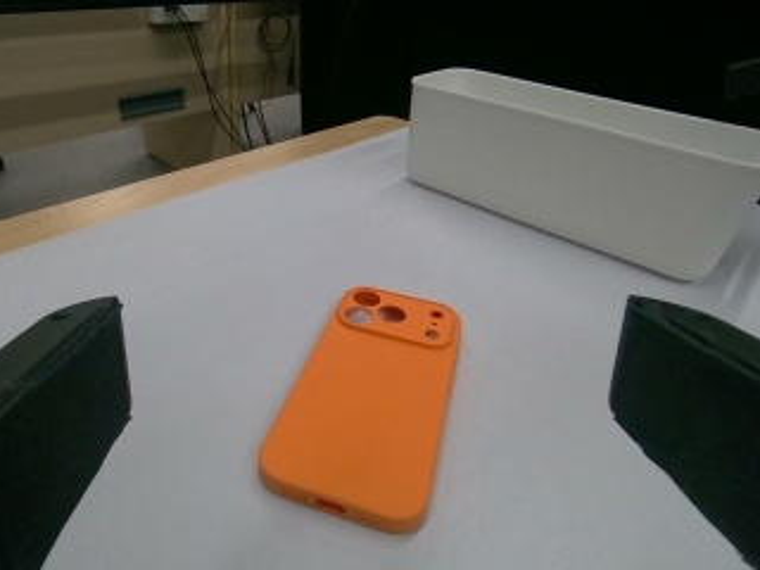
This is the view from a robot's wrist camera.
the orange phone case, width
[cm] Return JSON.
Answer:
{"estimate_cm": 7.4}
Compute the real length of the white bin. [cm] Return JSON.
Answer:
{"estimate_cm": 25.6}
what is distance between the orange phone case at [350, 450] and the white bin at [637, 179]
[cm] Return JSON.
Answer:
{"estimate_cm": 29.2}
